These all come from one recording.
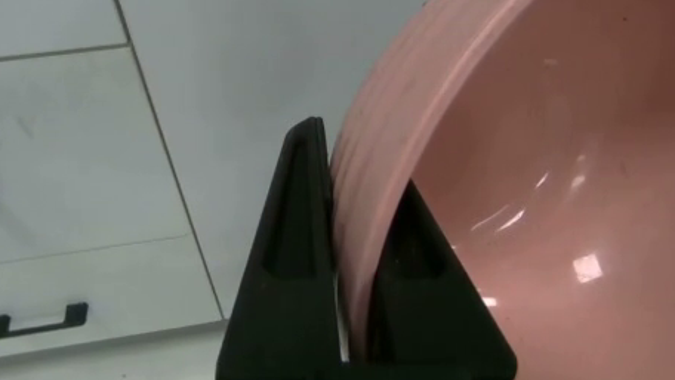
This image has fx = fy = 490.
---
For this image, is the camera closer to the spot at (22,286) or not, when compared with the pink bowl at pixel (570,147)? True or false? false
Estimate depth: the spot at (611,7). 5.3 inches
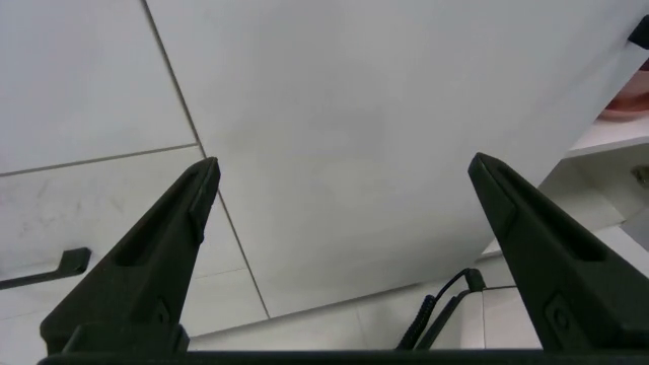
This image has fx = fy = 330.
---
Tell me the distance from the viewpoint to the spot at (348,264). 16.0 inches
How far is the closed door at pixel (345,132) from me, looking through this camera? 8.7 inches
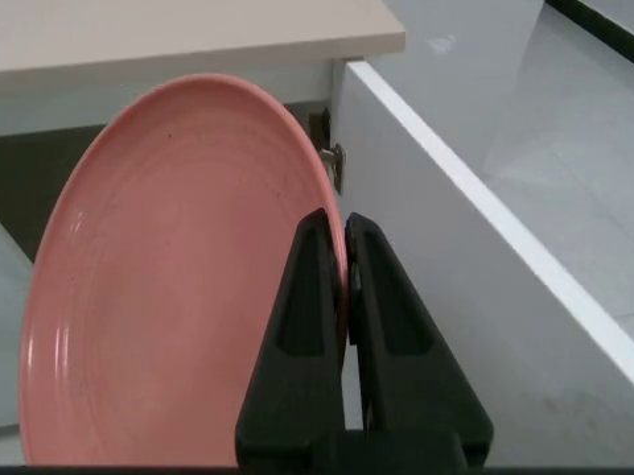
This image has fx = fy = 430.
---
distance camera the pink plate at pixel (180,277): 6.6 inches
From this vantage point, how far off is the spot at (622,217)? 47.7 inches
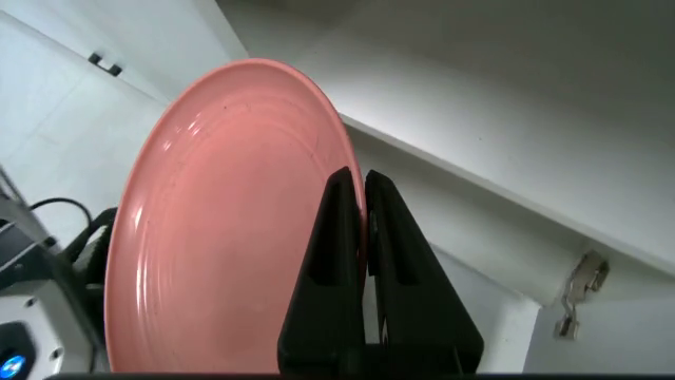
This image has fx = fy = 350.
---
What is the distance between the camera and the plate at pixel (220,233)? 6.8 inches
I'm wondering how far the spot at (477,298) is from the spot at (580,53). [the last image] 16.9 inches
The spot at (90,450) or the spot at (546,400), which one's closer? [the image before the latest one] the spot at (90,450)
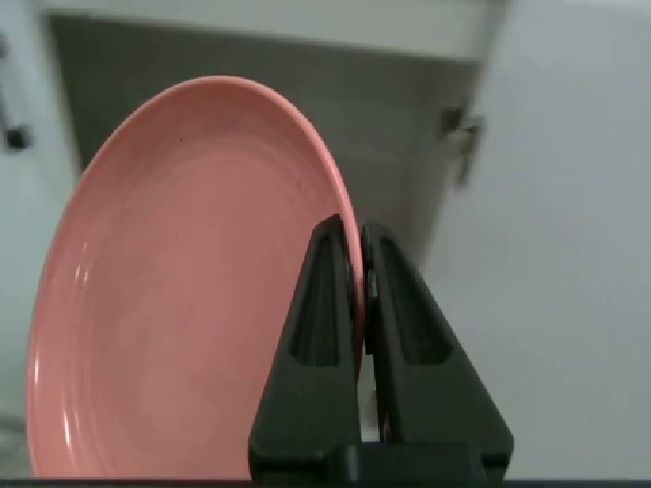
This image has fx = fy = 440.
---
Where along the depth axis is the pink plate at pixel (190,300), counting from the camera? 6.5 inches
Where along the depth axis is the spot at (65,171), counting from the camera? 15.9 inches
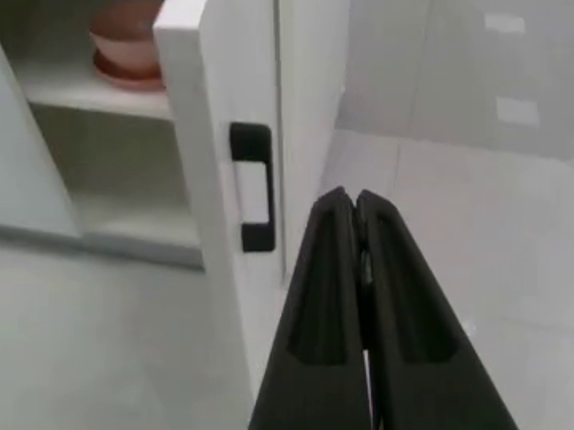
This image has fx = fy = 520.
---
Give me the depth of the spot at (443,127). 48.4 inches
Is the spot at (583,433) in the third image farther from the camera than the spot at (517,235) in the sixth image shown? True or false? false
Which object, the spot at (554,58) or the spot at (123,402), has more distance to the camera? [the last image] the spot at (554,58)
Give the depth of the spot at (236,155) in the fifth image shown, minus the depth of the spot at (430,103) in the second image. -2.6 inches
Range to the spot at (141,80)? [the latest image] 29.4 inches
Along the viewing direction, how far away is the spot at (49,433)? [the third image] 6.5 inches
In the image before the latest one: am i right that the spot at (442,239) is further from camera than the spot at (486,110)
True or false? true
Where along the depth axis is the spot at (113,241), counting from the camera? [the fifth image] 7.4 inches
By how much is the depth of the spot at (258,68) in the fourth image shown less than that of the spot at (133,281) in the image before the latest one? 1.1 inches
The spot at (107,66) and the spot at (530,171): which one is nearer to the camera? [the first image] the spot at (530,171)
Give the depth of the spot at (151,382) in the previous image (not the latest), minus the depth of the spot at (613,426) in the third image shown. -1.4 inches
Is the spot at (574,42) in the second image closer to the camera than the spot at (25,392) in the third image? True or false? false
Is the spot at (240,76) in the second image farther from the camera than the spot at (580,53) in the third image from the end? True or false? false
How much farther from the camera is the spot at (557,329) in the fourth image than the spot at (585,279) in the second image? 11.2 inches
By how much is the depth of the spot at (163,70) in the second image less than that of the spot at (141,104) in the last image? 22.5 inches
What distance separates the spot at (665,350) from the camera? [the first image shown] 6.5 inches
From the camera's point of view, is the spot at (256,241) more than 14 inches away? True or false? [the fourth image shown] false
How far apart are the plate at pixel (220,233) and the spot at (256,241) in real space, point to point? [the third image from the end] 1.0 inches
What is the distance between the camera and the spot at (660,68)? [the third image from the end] 9.2 inches
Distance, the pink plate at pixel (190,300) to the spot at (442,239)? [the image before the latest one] 9.9 inches
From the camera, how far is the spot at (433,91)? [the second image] 8.3 inches
